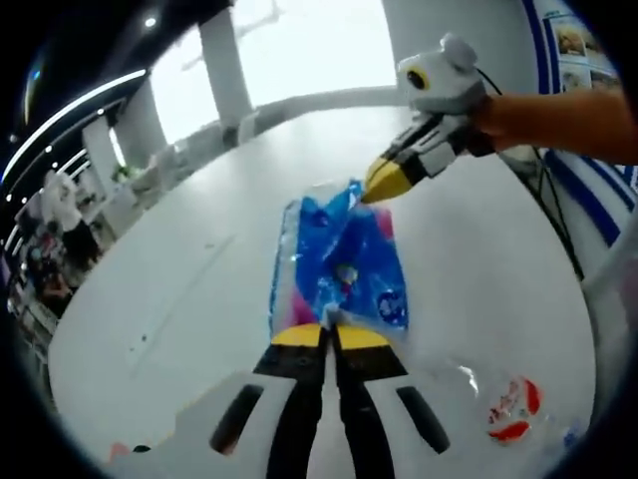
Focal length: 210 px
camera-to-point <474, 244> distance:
23.3 centimeters.
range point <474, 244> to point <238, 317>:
30.8 centimeters.
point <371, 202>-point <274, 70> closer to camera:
Point <371, 202>.
